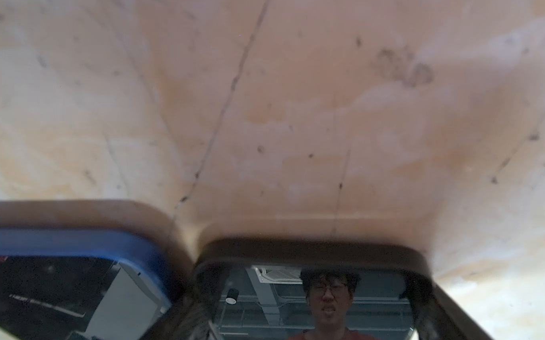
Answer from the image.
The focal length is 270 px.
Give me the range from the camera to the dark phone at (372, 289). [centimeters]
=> ~8.5cm
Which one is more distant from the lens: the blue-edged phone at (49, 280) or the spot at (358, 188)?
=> the blue-edged phone at (49, 280)
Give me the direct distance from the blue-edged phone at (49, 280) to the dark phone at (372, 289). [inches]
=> ~3.9in
